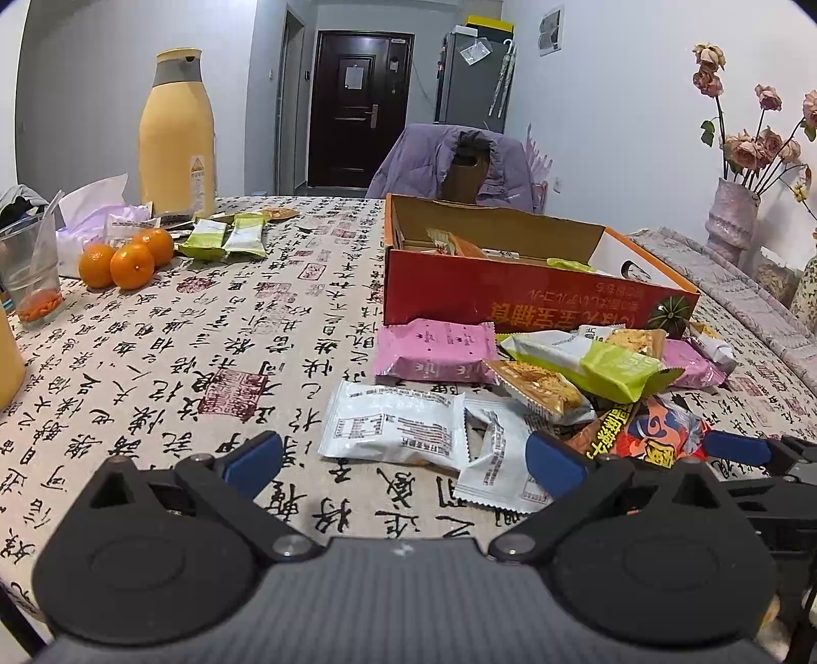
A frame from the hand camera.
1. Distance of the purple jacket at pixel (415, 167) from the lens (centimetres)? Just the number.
120.4
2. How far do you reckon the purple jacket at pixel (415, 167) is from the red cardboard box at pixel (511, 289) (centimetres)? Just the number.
105.9
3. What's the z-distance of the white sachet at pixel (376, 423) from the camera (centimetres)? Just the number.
20.5
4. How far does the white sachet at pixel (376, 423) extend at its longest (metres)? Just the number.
0.079
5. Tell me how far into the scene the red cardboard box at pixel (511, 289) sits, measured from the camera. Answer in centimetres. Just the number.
29.8
